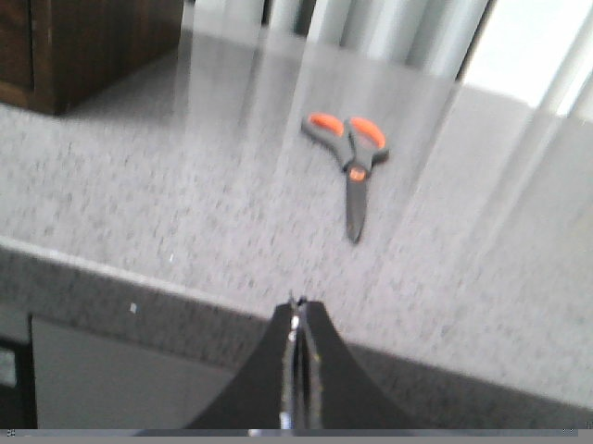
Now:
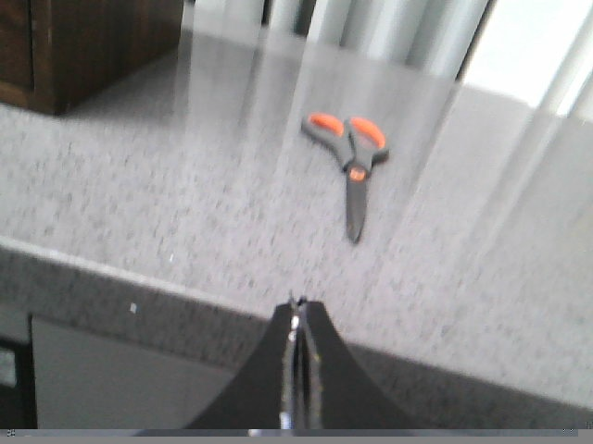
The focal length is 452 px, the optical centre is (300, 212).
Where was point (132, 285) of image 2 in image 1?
moved
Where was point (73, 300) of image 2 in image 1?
moved
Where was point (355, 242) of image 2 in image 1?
moved
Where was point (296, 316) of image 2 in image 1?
on the gripper
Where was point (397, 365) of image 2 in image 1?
moved
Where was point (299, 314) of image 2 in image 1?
on the gripper
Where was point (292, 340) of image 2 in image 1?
on the gripper
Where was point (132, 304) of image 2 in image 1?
moved
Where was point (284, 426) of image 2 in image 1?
on the gripper
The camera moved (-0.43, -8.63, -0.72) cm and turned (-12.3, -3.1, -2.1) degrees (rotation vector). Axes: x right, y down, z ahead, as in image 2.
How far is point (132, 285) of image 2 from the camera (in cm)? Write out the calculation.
In image 1: it moved, so can't triangulate
Depth by eye ~ 19.6 cm
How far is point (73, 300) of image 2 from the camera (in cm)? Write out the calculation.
In image 1: it moved, so can't triangulate
Depth by eye ~ 20.4 cm
